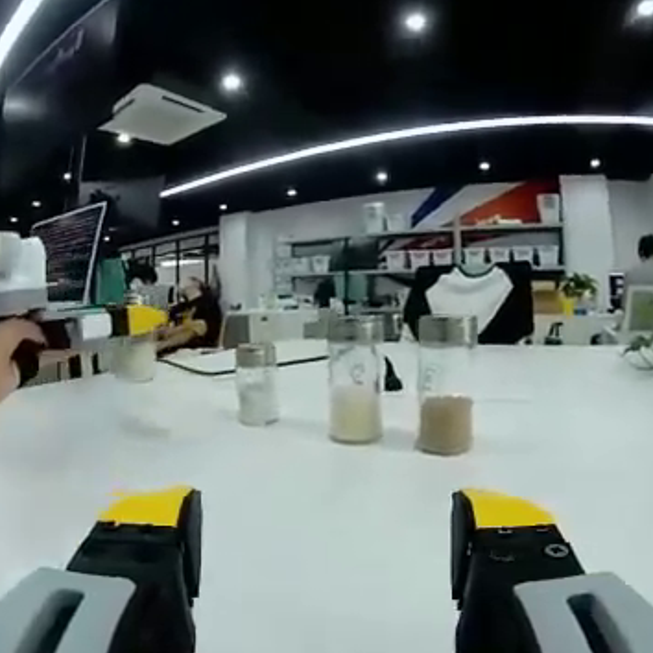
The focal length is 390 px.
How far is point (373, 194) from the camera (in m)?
5.42
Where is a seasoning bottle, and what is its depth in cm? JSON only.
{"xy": [447, 336], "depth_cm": 31.6}
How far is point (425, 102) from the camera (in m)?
3.39
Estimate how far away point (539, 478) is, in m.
0.25
